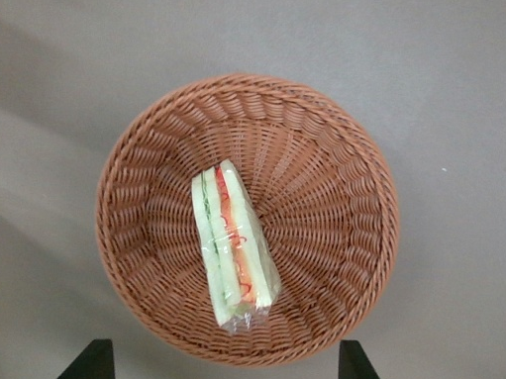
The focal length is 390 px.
forward reach from fingertips to the basket seen at (313,172) (meters) = 0.242
Hand cam up/down from the gripper's centerline for the basket seen at (313,172) = up
the basket seen at (313,172) left-right offset from the gripper axis (meters; count right as positive) = +0.070
